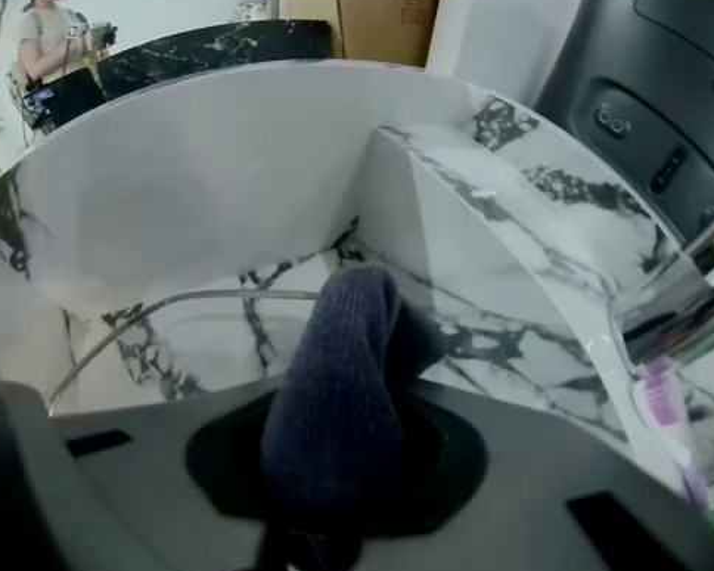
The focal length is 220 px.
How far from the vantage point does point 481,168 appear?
121mm

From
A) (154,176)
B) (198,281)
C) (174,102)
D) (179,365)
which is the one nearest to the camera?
(174,102)

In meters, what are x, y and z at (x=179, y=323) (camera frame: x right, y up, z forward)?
(-0.157, -0.038, 0.164)

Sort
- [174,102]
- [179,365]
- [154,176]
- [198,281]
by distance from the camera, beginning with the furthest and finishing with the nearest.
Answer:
[198,281] > [179,365] > [154,176] > [174,102]

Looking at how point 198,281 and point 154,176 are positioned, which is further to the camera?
point 198,281

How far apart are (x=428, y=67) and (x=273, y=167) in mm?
521

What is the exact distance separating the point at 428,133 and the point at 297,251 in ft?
0.511

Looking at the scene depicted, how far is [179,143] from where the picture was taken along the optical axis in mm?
86

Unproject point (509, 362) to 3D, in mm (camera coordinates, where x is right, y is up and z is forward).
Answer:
(80, -41, 105)

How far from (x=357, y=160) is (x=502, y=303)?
13.6cm

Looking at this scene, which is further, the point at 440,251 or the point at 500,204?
the point at 440,251

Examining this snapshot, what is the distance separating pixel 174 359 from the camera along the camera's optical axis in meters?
0.149

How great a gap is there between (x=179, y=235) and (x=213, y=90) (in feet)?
0.346

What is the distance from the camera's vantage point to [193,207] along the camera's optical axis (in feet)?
0.403

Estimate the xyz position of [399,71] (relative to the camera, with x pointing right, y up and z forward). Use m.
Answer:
(0.030, 0.135, 0.105)

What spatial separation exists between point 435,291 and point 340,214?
4.30 inches

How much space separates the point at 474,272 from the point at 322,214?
5.17 inches

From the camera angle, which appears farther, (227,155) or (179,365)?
(179,365)

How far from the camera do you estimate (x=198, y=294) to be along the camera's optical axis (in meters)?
0.181

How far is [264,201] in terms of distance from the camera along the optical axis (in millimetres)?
148

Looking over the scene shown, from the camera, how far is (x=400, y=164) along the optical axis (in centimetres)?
12.9

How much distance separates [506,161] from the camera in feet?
0.433

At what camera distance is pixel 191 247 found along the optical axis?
14.7 centimetres
